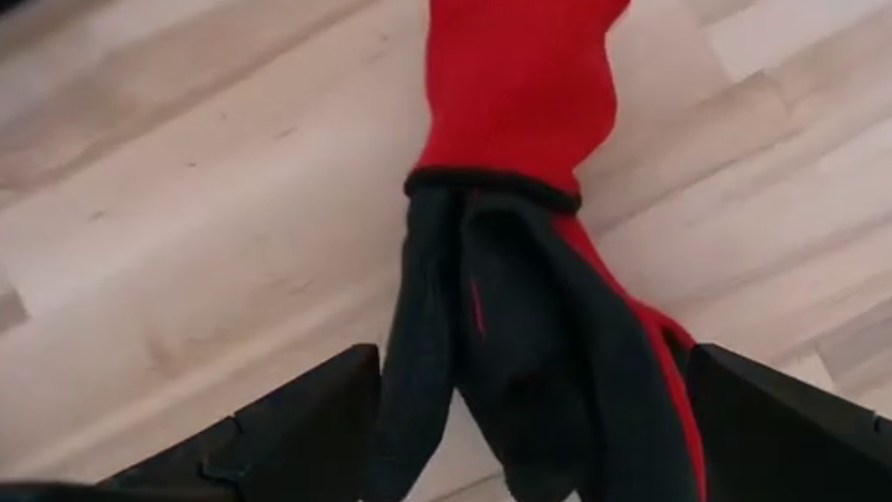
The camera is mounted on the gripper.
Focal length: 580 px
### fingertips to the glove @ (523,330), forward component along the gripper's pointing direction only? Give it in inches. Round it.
2

